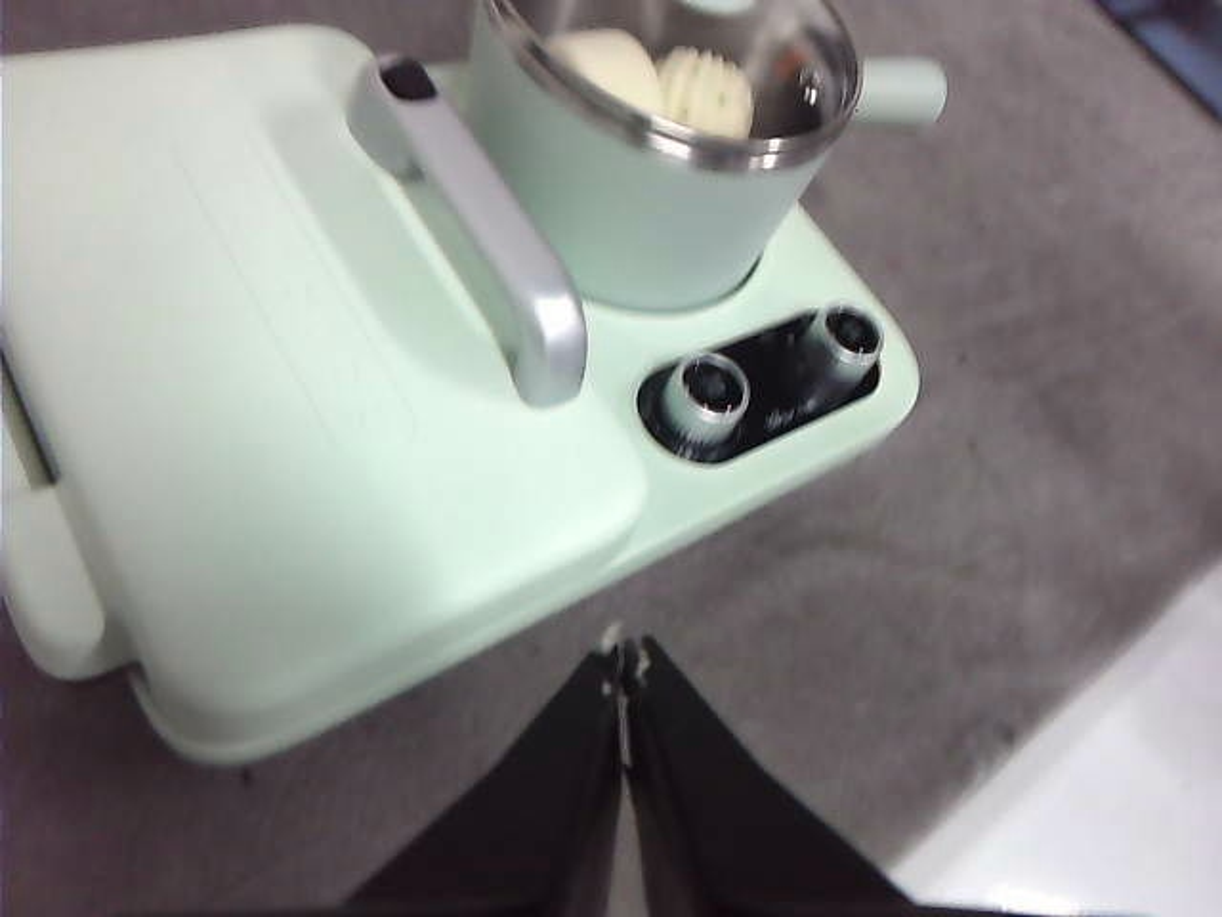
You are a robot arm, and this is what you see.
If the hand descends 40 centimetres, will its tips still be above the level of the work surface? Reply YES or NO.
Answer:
NO
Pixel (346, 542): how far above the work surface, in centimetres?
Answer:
9.0 centimetres
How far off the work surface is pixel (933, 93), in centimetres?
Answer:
11.9 centimetres
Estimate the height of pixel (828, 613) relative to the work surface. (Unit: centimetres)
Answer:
0.0 centimetres
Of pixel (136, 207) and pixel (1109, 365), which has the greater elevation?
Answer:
Pixel (136, 207)
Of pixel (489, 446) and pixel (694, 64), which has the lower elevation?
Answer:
Pixel (489, 446)
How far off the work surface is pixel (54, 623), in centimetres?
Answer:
7.8 centimetres
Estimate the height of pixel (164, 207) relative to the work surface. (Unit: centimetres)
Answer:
8.9 centimetres
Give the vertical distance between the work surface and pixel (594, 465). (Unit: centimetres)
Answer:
9.0 centimetres
